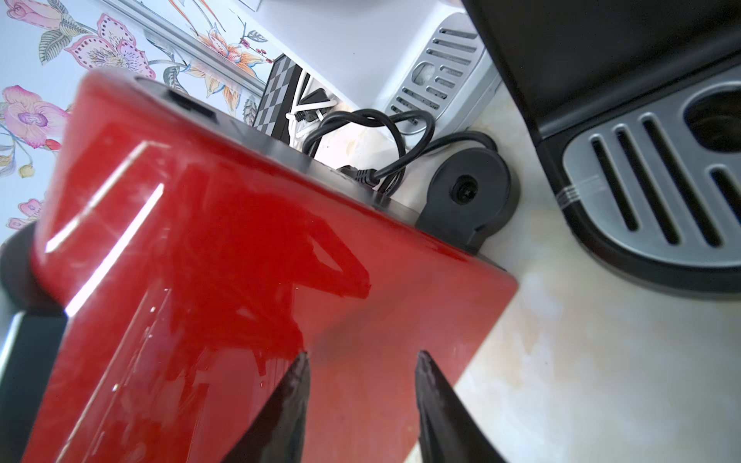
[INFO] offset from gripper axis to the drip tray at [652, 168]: right: 12 cm and up: 6 cm
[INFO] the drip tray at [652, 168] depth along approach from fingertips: 5 cm
